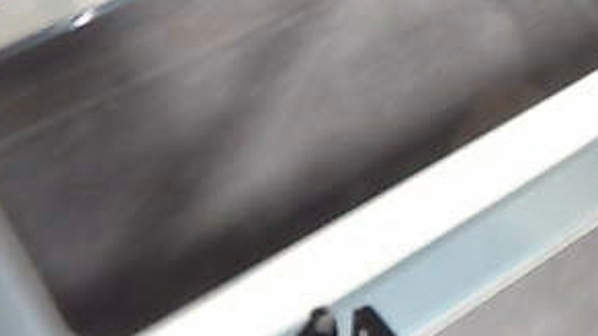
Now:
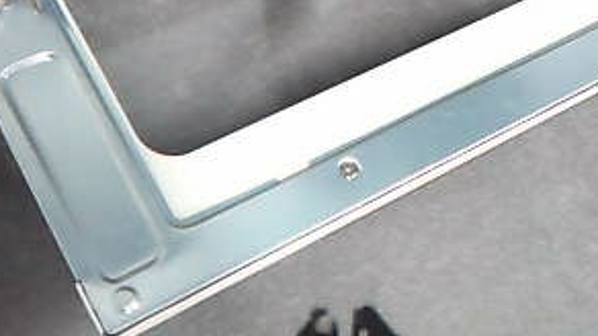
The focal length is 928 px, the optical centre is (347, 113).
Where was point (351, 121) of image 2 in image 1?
[303, 297]
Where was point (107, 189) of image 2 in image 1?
out of view
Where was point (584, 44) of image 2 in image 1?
[562, 179]
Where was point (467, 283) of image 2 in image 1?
out of view
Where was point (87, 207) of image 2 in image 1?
out of view
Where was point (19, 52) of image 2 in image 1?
out of view
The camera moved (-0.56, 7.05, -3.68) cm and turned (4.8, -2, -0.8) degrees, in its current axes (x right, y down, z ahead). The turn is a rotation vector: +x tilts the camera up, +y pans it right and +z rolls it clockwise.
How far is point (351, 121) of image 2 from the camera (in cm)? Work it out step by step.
Same point in image 1: (303, 297)
Lens distortion: small
Without the rotation = (303, 297) rotated by (-4.8, 2, 0.8) degrees = (332, 379)
Shift in y = 379 − 121 = 258 px
Pixels from centre = 379 − 113 = 266 px
Depth = (focal length × move down − pixels from centre × move ahead) ÷ shift = (928 × 7.05 − 266 × (-3.68)) ÷ 258 = (6542.4 − (-978.88)) ÷ 258 = 7521.28 ÷ 258 = 29.2 cm
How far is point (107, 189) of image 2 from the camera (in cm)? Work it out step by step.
Same point in image 1: out of view, so can't triangulate
Depth by eye ≈ 26.4 cm
